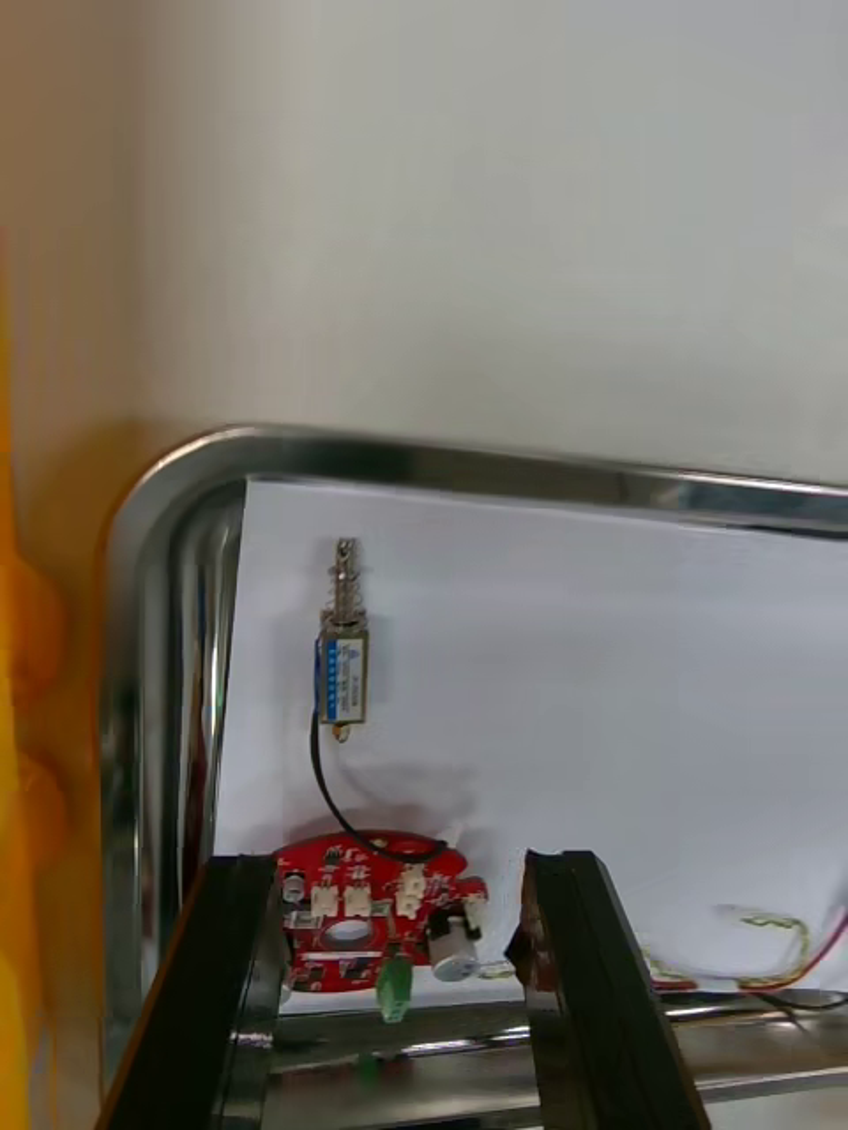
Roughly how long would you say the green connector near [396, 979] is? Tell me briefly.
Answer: It's about 1.0 inches long.
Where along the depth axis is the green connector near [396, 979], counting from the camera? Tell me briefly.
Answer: I'd estimate 9.7 inches.
